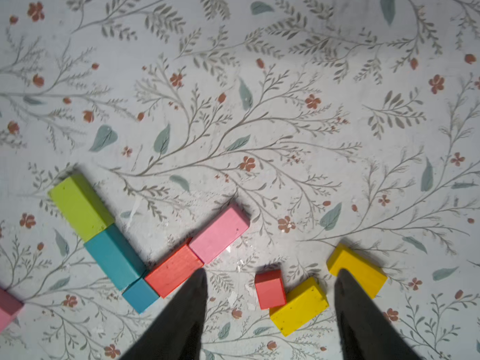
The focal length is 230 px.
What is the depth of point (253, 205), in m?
0.252
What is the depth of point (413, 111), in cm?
24.2
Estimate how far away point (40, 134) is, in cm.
23.6
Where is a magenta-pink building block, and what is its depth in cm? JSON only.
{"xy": [230, 224], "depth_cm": 23.9}
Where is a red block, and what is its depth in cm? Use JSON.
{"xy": [269, 284], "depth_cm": 24.9}
